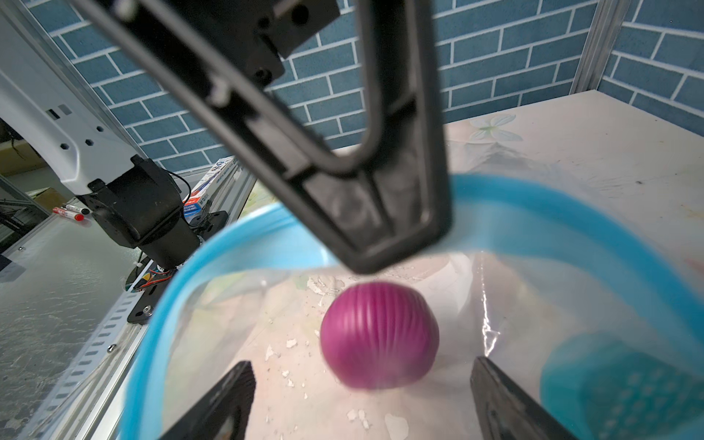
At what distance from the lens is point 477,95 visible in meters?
0.543

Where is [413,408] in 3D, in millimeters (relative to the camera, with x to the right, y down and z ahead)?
(45, 135, 201)

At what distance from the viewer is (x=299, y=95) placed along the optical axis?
1.735 feet

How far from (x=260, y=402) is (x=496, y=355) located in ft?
0.706

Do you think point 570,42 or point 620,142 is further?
point 570,42

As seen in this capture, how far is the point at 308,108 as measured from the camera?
0.545m

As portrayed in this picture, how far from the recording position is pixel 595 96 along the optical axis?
472 millimetres

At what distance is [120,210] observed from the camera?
273 millimetres

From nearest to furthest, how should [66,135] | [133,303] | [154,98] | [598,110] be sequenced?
1. [66,135]
2. [133,303]
3. [598,110]
4. [154,98]

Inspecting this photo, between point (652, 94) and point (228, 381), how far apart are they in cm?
69.3

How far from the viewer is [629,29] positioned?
441 millimetres

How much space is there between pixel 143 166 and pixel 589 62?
2.554 feet

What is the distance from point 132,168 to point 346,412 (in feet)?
1.106

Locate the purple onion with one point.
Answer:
(377, 339)

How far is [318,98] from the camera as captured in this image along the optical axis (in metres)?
0.533

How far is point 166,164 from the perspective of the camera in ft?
2.068

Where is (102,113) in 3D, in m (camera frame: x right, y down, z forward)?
(-0.557, -0.237, 0.541)
